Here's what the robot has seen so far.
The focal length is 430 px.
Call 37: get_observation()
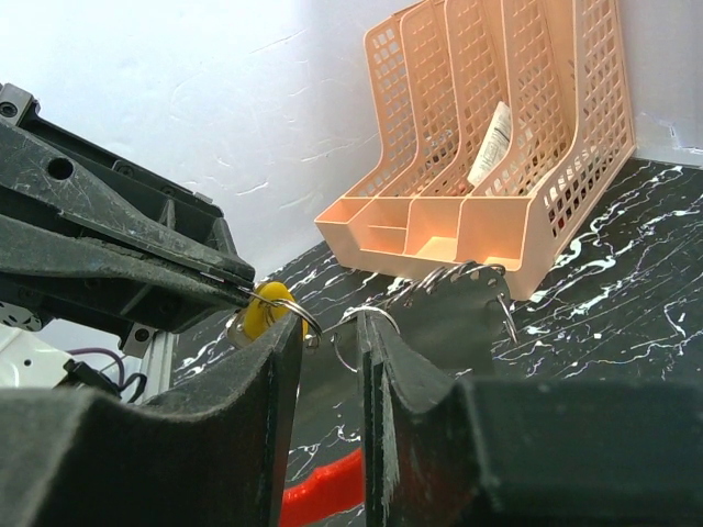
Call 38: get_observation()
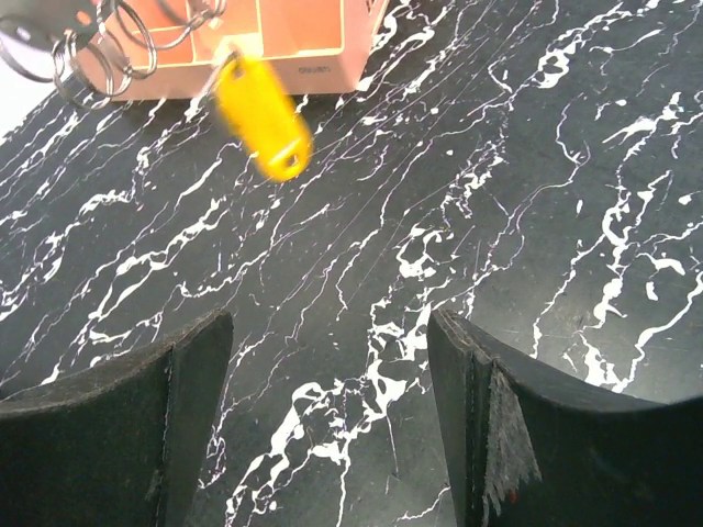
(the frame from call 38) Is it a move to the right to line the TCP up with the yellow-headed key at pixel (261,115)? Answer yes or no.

no

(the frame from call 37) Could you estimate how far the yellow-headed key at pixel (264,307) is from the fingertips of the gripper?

The gap is 2.4 cm.

